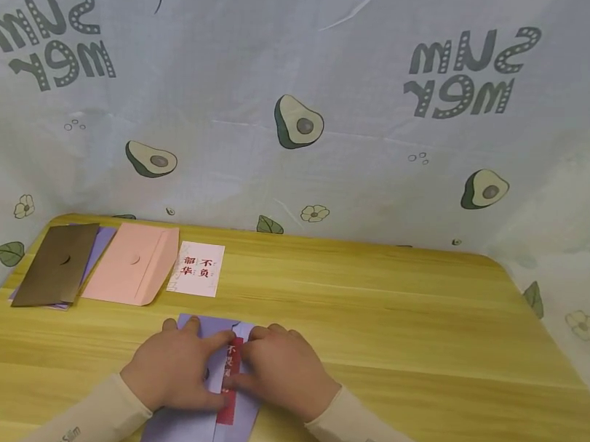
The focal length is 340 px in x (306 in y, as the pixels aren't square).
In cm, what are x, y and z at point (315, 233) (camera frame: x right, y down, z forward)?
(4.2, 3.1, 76.9)

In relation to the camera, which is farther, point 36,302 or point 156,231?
point 156,231

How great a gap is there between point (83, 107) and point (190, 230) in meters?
0.336

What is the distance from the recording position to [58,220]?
25.72 inches

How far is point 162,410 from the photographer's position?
42.7 cm

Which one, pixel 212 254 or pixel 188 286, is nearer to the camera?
pixel 188 286

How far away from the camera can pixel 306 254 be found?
73.9cm

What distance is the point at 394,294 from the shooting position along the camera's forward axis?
70.8 centimetres

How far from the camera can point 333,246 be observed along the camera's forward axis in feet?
2.549

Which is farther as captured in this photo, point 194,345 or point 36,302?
point 36,302

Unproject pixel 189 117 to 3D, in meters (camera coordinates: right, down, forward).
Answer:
(-0.174, -0.193, 0.546)

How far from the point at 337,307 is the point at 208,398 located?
12.04 inches

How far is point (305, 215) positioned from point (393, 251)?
21.4cm

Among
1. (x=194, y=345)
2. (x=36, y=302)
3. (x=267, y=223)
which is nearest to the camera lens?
(x=194, y=345)

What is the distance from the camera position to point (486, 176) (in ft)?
2.220

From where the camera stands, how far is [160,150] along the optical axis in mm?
584

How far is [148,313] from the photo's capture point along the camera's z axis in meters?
0.548

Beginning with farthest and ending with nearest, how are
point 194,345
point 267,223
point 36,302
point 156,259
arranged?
point 267,223
point 156,259
point 36,302
point 194,345

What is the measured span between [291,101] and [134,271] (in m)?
0.439

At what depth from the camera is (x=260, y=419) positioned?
1.527ft

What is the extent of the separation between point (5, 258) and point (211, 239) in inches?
15.36

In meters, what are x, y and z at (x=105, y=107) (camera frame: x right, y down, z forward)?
(-0.317, -0.214, 0.527)

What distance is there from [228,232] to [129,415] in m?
0.454
